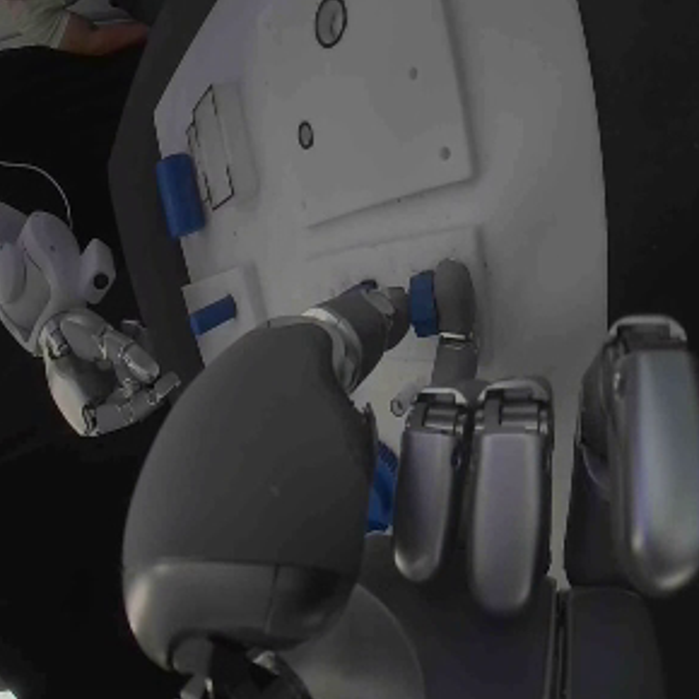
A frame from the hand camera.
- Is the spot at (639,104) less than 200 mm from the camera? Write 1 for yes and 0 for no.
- 1
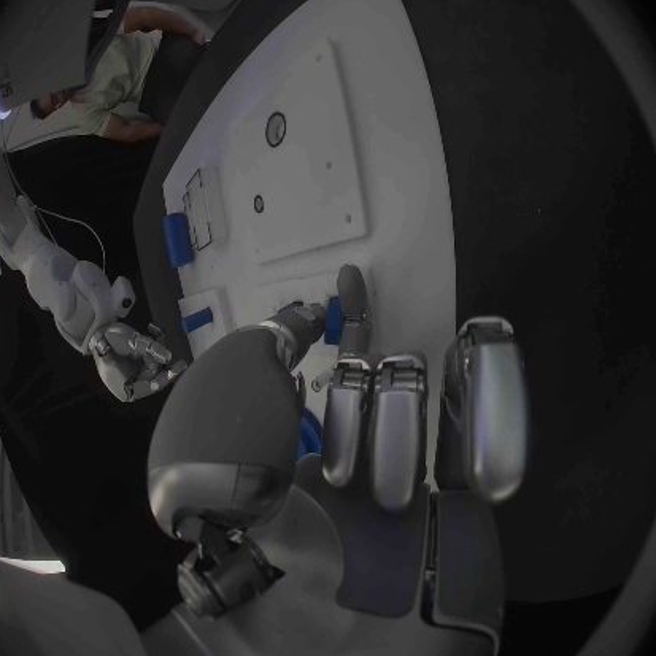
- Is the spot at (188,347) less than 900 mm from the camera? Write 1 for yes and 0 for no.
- 1
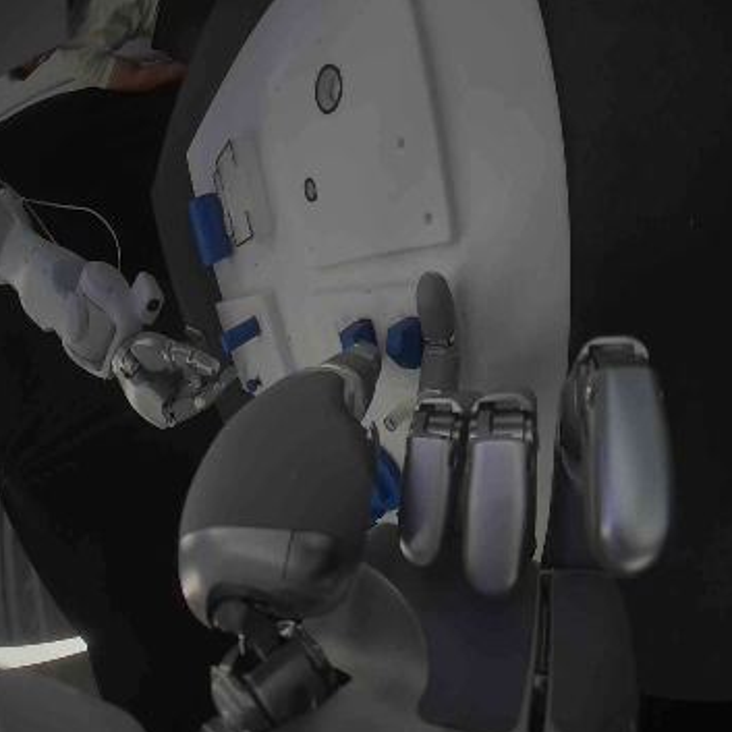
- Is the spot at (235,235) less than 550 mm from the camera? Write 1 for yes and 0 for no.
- 1
